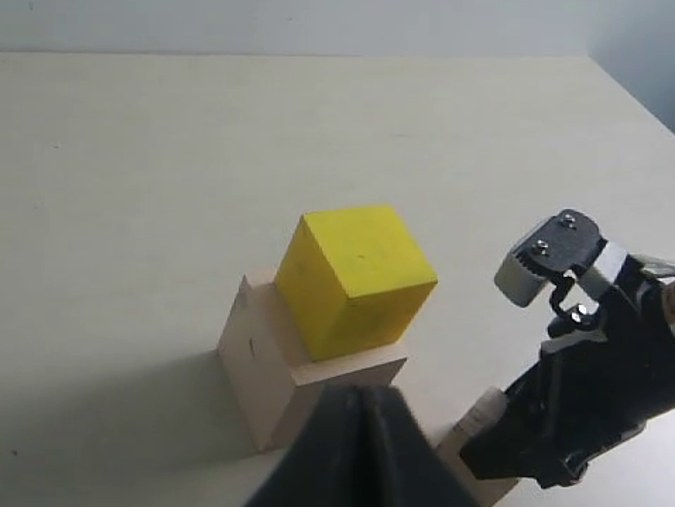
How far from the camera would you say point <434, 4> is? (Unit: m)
0.807
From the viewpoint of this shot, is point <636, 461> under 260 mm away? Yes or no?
no
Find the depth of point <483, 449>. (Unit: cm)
41.0
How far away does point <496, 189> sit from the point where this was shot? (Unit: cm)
71.2
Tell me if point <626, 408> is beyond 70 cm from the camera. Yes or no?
no
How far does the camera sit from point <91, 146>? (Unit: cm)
56.3
